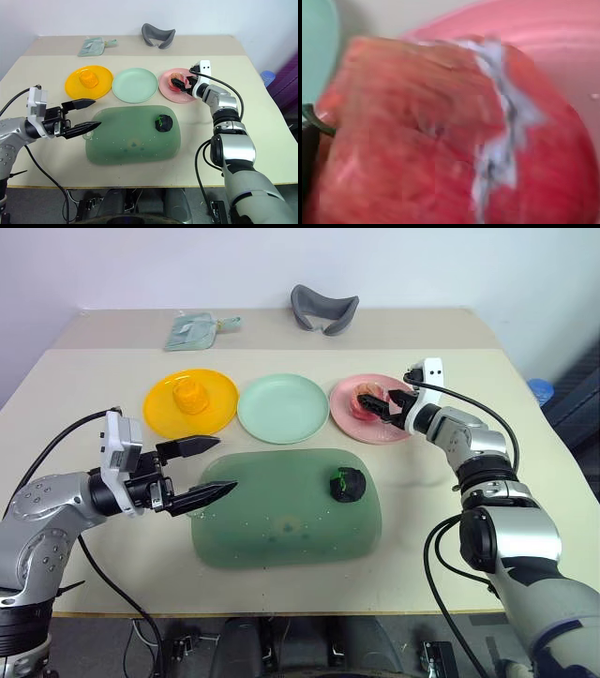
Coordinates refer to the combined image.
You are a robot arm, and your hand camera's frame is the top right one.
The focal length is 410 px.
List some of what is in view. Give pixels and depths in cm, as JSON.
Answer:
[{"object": "pink-red apple", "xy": [445, 205], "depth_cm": 8.2}]

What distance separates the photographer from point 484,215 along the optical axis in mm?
83

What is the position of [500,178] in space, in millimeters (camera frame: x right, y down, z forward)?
(10, 13, 82)

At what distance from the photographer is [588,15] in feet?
0.550

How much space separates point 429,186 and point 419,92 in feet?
0.065

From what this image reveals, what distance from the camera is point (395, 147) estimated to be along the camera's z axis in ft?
0.274

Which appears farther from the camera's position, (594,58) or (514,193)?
(594,58)

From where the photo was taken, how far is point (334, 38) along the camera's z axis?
214 mm

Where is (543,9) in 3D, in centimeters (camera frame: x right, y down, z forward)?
(4.0, -4.4, 17.7)

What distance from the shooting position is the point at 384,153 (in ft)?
0.271

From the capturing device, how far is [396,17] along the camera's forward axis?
0.222 meters

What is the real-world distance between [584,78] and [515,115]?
0.084 metres

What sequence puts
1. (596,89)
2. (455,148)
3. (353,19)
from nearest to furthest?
1. (455,148)
2. (596,89)
3. (353,19)

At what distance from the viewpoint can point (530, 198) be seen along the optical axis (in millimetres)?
84

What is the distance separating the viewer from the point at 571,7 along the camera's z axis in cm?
17.1

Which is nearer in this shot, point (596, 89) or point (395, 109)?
point (395, 109)

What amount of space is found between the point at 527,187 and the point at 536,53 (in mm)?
103
